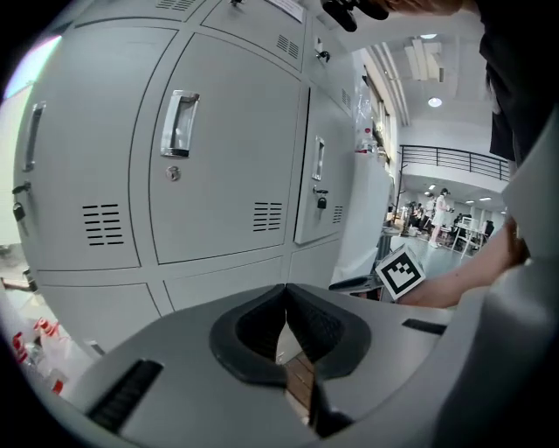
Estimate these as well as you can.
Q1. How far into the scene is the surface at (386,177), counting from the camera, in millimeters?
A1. 641 millimetres

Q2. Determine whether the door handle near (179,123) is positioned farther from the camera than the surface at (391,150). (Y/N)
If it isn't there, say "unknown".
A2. N

